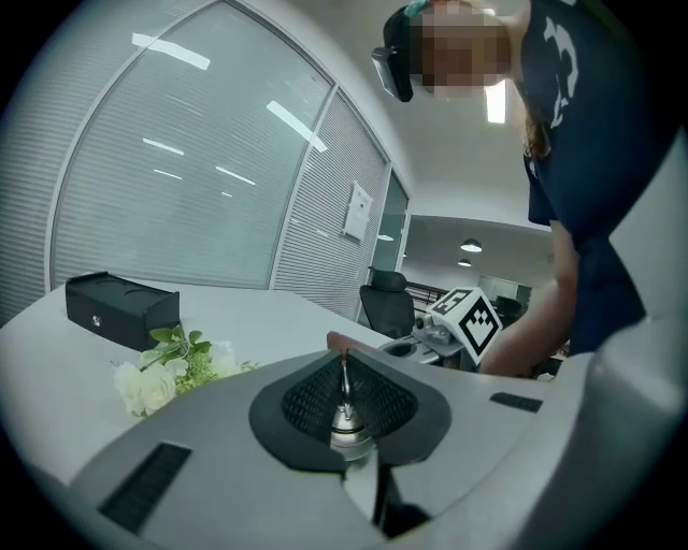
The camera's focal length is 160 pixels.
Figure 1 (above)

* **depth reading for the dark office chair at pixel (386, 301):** 0.989 metres
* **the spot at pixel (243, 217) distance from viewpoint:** 0.700 metres
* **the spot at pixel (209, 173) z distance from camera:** 0.521 metres
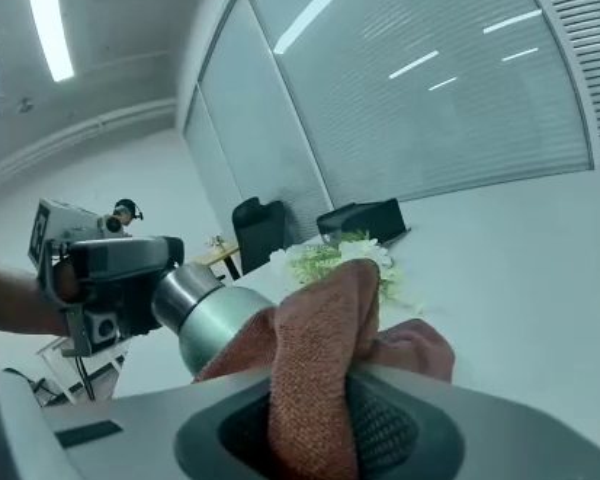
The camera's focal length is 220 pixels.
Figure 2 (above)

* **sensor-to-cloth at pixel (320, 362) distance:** 0.077 metres
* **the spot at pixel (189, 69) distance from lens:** 1.839 metres
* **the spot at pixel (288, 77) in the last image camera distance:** 1.028 metres
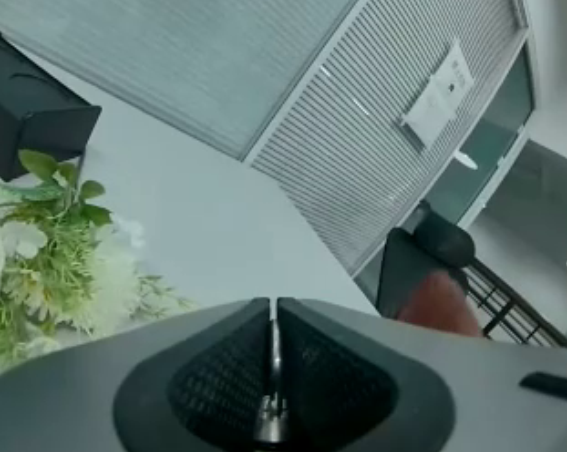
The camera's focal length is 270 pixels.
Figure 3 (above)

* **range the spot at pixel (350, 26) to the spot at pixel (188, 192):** 0.762 metres
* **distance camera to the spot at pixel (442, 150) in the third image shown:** 1.348 metres
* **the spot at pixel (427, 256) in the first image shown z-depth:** 3.114 metres
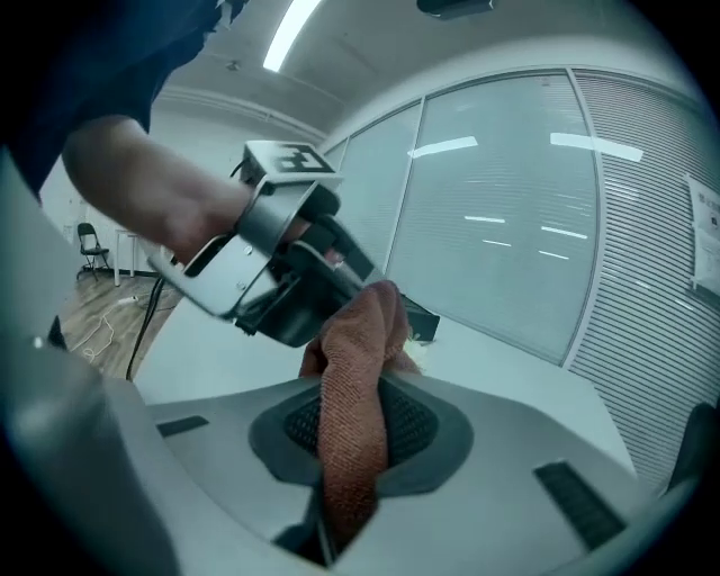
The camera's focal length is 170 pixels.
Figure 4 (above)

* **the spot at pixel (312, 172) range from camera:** 0.109 metres
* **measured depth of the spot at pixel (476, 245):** 0.730 metres
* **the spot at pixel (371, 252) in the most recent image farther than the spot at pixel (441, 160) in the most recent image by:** 0.437 metres
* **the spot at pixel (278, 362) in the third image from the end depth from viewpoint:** 0.079 metres
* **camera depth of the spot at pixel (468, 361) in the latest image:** 0.385 metres
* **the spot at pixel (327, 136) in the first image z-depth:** 0.961 metres
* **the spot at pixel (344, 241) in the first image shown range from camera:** 1.330 metres
